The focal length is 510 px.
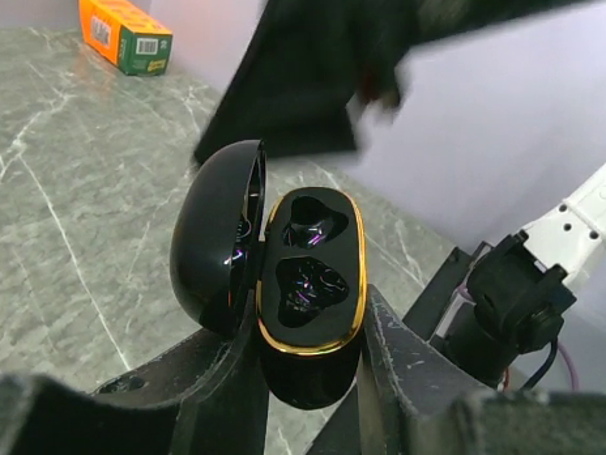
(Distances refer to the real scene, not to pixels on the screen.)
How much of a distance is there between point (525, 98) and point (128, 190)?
514mm

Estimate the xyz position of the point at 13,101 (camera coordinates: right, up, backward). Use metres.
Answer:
(-0.341, 0.149, -0.626)

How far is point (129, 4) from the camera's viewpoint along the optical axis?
838 millimetres

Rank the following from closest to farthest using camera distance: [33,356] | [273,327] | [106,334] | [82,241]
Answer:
[273,327]
[33,356]
[106,334]
[82,241]

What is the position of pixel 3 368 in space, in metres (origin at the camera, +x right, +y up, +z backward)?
(-0.204, -0.096, -0.360)

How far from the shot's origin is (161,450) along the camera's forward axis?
0.168 feet

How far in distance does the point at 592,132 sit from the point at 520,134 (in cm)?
9.0

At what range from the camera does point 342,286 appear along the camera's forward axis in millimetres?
112

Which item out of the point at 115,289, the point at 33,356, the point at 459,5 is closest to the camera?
the point at 459,5

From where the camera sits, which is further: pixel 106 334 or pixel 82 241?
pixel 82 241

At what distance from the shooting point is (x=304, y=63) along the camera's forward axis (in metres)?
0.20

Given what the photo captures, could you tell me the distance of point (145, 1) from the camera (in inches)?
36.68

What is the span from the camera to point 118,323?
422 mm

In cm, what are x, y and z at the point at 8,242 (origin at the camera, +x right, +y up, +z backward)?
(-25.0, -1.3, -45.1)

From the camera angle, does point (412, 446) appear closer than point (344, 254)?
Yes

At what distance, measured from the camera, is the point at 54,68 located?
726 millimetres

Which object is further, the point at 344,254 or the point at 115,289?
the point at 115,289

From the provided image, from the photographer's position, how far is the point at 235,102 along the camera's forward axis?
0.21 m

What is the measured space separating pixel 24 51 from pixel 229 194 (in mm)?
768

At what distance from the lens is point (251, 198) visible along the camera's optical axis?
0.375 feet

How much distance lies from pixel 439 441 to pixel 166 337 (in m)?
0.41

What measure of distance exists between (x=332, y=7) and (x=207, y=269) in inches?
5.15

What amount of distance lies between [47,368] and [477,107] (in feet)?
1.97
